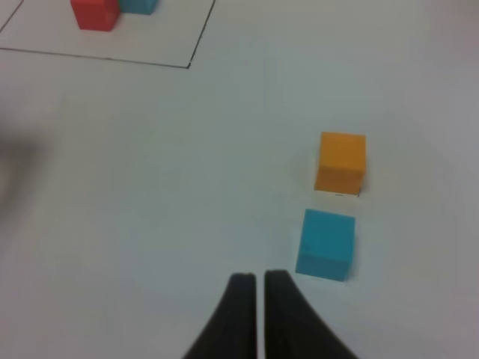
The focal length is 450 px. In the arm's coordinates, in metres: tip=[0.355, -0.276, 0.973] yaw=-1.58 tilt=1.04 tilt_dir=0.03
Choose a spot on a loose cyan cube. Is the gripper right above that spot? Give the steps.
Loose cyan cube: pixel (325, 244)
Going straight down, the gripper lands: below the image
Error right in the image ≈ 0.051 m
Error up in the image ≈ 0.126 m
Image right, in the arm's axes = (cos(yaw), sin(yaw)) = (cos(-1.58), sin(-1.58)) = (-0.009, -1.000)
Image up, in the arm's axes = (-sin(yaw), cos(yaw)) = (1.000, -0.009)
Move = error right * image right + error up * image up = 0.051 * (-0.009, -1.000) + 0.126 * (1.000, -0.009) = (0.126, -0.052) m
Goal = tip + move = (0.355, -0.276) + (0.126, -0.052) = (0.481, -0.328) m
Distance to move = sqrt(0.126^2 + (-0.052)^2) = 0.136 m
Lined up (within 0.02 m)? 0.136 >= 0.02, so no
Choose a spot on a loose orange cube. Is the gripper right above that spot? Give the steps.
Loose orange cube: pixel (342, 160)
Going straight down, the gripper lands: below the image
Error right in the image ≈ 0.074 m
Error up in the image ≈ 0.207 m
Image right, in the arm's axes = (cos(yaw), sin(yaw)) = (cos(-1.58), sin(-1.58)) = (-0.009, -1.000)
Image up, in the arm's axes = (-sin(yaw), cos(yaw)) = (1.000, -0.009)
Move = error right * image right + error up * image up = 0.074 * (-0.009, -1.000) + 0.207 * (1.000, -0.009) = (0.206, -0.076) m
Goal = tip + move = (0.355, -0.276) + (0.206, -0.076) = (0.561, -0.352) m
Distance to move = sqrt(0.206^2 + (-0.076)^2) = 0.220 m
Lined up (within 0.02 m)? 0.220 >= 0.02, so no
